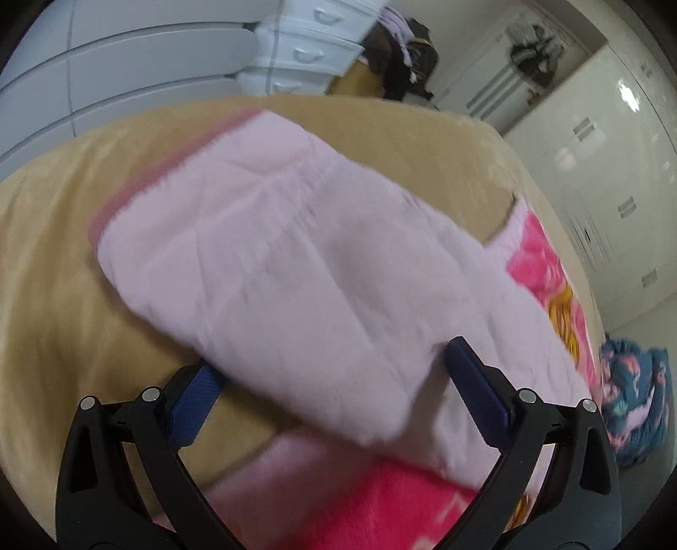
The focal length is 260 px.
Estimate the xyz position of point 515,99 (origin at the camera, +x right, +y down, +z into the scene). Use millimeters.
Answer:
(1912, -1838, 1870)

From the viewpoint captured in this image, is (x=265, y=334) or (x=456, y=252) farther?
(x=456, y=252)

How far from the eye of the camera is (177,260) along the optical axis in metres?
0.096

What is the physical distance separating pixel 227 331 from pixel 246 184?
0.078 meters

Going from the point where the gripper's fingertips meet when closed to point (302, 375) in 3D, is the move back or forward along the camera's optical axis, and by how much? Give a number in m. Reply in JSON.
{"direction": "back", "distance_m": 0.040}

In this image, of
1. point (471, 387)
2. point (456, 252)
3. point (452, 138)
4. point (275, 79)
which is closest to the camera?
point (471, 387)

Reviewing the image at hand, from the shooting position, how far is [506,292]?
170 millimetres

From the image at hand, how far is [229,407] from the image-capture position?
0.097m

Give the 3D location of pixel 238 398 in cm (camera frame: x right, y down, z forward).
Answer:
(-4.5, 5.8, 10.0)

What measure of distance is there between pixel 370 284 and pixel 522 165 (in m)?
1.377

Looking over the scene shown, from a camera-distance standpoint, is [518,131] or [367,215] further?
[518,131]

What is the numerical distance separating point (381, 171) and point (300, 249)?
0.526 feet

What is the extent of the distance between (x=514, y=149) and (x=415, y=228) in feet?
8.134

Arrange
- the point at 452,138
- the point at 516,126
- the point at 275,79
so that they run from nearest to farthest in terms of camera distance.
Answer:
the point at 452,138
the point at 275,79
the point at 516,126

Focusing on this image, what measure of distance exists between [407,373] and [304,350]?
0.046 meters

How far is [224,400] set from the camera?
97 millimetres

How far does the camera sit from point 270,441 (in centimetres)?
9.6

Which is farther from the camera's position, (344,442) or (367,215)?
(367,215)

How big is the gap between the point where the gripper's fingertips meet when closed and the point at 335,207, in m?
0.070

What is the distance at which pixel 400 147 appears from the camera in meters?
0.290

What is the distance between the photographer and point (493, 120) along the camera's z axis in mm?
2185

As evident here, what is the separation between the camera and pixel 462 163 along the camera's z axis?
0.392 m

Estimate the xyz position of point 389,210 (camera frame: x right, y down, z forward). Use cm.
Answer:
(3.1, -3.5, 15.3)

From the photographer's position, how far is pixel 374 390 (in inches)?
3.77

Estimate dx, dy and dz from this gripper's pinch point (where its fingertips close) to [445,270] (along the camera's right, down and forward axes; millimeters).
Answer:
(63, -34, 13)

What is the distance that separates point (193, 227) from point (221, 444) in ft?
0.324

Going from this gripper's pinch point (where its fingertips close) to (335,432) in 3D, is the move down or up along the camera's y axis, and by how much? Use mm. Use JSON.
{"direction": "down", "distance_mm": 32}
